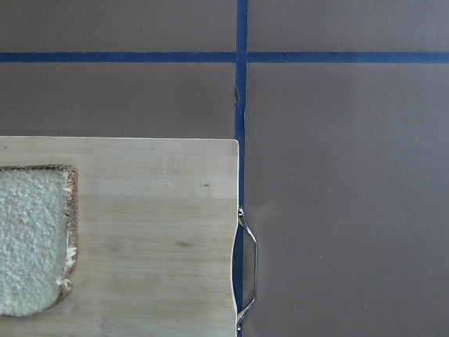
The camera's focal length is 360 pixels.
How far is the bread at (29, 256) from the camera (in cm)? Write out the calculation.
True span ≈ 14.0 cm
Edges: (29, 166), (29, 314)
Apparent span = 314 - 166 = 148 px
Depth = focal length · true span / apparent span = 360 · 14.0 / 148 = 34.1 cm
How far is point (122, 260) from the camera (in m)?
0.342
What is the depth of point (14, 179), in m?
0.348
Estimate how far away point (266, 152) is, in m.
0.352
